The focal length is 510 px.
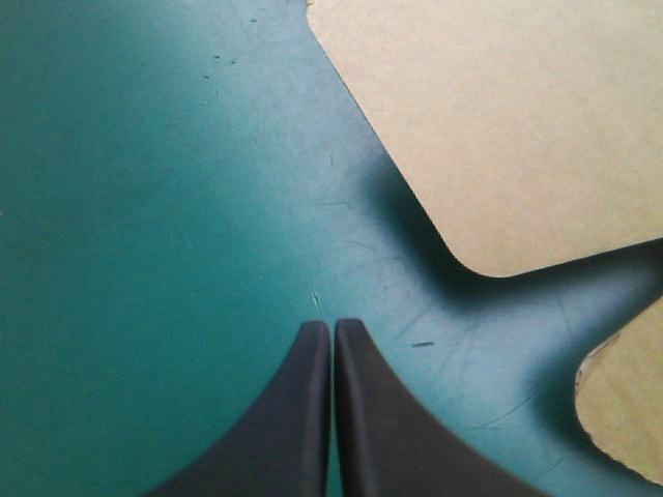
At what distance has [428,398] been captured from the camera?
21.3 cm

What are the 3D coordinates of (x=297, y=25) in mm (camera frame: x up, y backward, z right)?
(109, -286, -17)

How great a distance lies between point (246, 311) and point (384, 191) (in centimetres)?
8.7

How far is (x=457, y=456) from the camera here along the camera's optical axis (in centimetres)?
6.6

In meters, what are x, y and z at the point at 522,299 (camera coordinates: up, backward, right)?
(-0.033, -0.221, 0.083)

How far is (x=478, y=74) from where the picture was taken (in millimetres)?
187

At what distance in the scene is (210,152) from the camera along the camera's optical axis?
0.267 metres

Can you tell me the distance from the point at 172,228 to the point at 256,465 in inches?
8.05

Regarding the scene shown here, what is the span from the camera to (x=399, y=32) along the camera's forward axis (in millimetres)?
189

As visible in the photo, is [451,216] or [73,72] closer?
[451,216]

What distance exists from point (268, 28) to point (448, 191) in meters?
0.160

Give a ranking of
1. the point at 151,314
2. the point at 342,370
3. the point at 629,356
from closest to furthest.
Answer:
1. the point at 342,370
2. the point at 629,356
3. the point at 151,314

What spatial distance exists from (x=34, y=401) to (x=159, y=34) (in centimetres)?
20.3

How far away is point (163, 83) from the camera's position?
0.936 ft

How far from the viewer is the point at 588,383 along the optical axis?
17.6 cm

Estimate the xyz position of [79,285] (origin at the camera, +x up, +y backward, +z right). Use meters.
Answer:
(-0.031, -0.252, -0.121)

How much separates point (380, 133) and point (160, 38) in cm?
17.3

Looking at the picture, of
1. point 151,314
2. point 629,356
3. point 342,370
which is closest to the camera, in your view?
point 342,370

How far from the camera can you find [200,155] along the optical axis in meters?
0.267

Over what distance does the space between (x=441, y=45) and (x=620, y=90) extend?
64 mm

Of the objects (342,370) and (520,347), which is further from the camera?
(520,347)

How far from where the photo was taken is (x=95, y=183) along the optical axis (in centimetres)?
27.0
